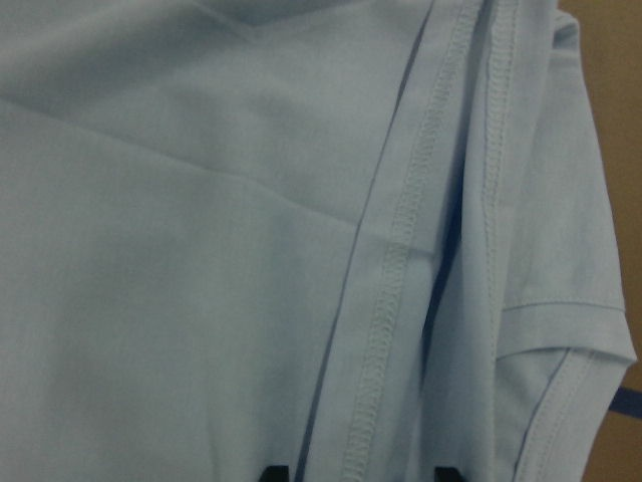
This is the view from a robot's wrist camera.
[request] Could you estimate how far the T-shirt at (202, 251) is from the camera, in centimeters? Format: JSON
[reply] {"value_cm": 16.9}
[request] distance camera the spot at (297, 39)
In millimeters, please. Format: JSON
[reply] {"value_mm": 187}
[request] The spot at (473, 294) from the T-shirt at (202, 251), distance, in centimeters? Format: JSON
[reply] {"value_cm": 9.9}
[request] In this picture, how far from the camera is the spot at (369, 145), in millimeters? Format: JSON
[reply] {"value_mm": 182}
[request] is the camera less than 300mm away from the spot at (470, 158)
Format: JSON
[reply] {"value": true}
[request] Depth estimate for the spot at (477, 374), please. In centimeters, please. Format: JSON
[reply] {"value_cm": 15.6}
